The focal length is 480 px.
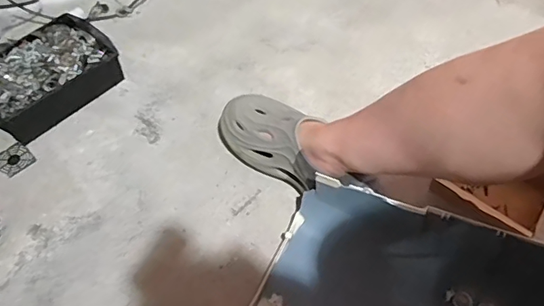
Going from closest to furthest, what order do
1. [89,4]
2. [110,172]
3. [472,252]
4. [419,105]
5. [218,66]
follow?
[419,105]
[472,252]
[110,172]
[218,66]
[89,4]

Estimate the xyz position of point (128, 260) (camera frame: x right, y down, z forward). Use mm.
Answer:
(-223, 167, 745)

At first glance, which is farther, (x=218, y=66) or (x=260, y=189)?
(x=218, y=66)

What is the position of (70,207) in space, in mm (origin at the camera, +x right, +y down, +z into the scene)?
(-339, 92, 807)

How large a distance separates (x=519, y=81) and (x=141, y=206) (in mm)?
596

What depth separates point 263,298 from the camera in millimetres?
677

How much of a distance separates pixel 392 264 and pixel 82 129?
601 mm

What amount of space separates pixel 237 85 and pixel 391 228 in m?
0.419

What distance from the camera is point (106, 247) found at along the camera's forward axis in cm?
76.0

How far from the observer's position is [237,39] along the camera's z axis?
1.000 metres

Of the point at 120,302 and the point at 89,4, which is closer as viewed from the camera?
the point at 120,302

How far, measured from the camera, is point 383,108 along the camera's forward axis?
584 millimetres

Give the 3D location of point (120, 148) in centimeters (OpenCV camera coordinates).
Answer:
(-27.5, -0.7, 87.0)

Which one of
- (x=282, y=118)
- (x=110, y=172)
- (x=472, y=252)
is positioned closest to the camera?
(x=472, y=252)

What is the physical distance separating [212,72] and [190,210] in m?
0.307

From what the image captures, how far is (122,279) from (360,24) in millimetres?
676

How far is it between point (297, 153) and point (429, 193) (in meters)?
0.228

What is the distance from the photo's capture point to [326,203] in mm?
732

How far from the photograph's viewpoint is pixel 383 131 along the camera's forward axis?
58.2cm

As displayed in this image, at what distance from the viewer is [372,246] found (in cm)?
70.0

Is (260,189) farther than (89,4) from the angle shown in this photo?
No

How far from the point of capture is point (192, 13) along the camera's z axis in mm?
1056

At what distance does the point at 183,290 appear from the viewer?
2.324 feet
